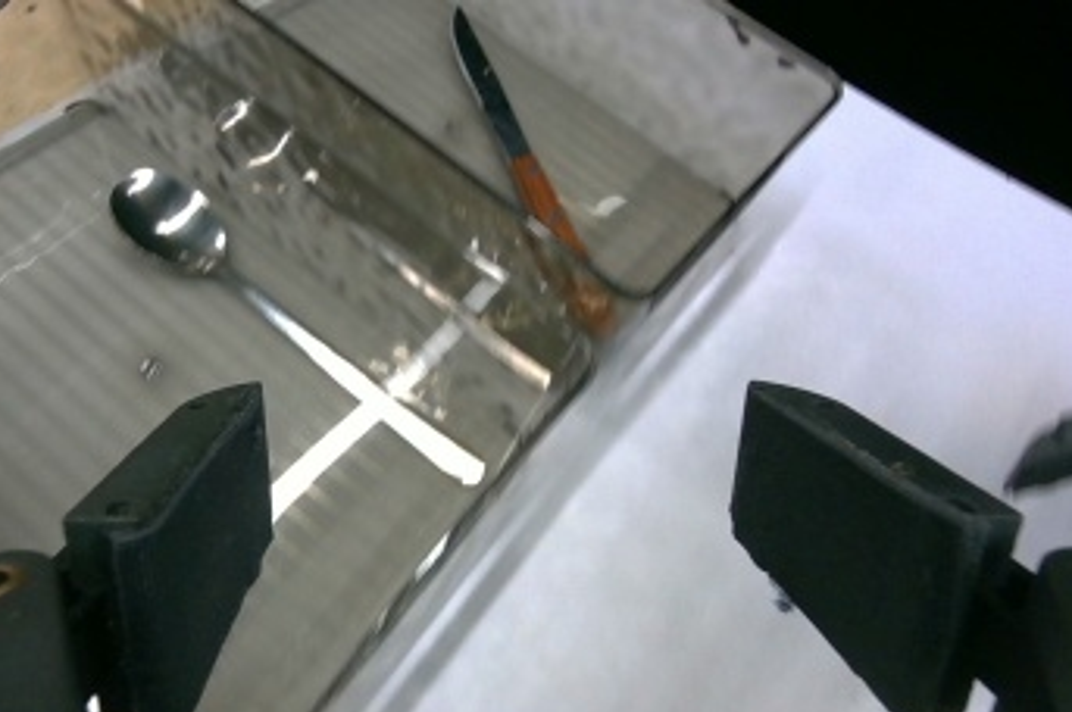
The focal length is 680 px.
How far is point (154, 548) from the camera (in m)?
0.07
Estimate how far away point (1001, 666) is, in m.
0.06
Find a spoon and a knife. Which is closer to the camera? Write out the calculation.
Spoon: at (179, 235), depth ≈ 27.3 cm
Knife: at (517, 132), depth ≈ 33.0 cm
Comparison: 27.3 < 33.0
Closer to the camera: spoon
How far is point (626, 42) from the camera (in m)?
0.33
